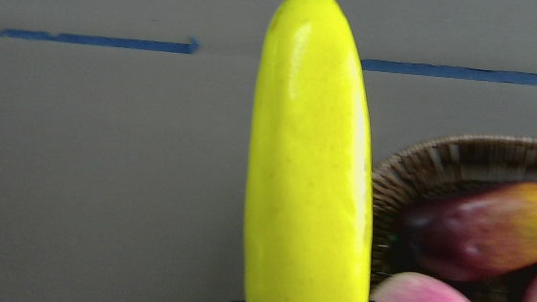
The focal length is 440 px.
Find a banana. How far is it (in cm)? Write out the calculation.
Pixel: (308, 191)
Edge pixels: (250, 150), (370, 150)
Size in the image = 370 - 250 = 120 px
Real size ≈ 3.5 cm
Distance = focal length × real size / size in the image = 440 × 3.5 / 120 = 12.8 cm
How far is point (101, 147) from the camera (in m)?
0.485
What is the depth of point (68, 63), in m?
0.520
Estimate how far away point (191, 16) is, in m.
0.473
